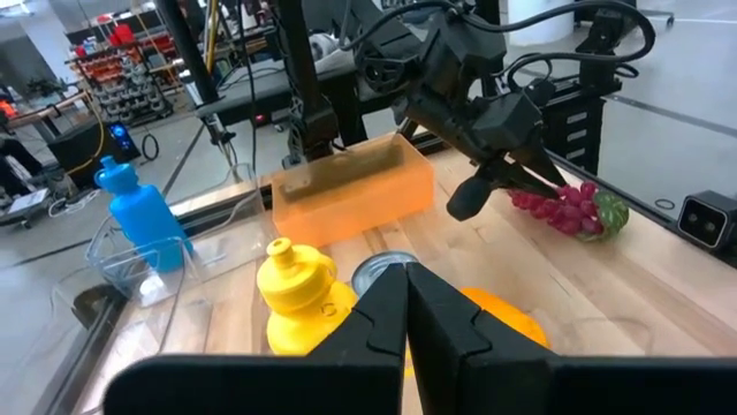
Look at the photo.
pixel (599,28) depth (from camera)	71.4 centimeters
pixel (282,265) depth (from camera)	24.4 centimeters
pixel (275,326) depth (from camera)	26.6 centimeters
